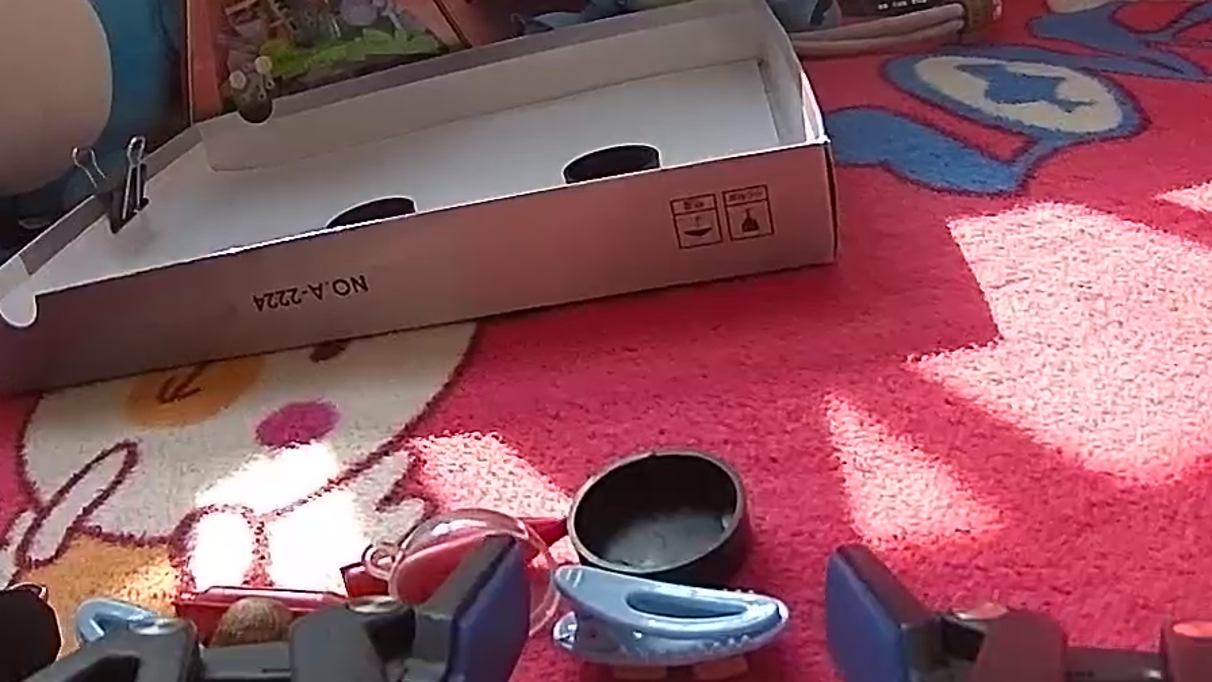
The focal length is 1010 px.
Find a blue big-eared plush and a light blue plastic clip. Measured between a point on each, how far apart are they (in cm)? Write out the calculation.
Blue big-eared plush: at (22, 15), depth ≈ 42.8 cm
Light blue plastic clip: at (624, 619), depth ≈ 15.0 cm
Gap in the image plane ≈ 39.4 cm
Depth gap = 42.8 − 15.0 = 27.8 cm
Total distance = √(gap in the image plane² + depth gap²) = √(39.4² + 27.8²) = 48.2 cm
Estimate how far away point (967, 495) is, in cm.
18.8
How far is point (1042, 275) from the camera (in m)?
0.25
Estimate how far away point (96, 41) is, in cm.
45.5
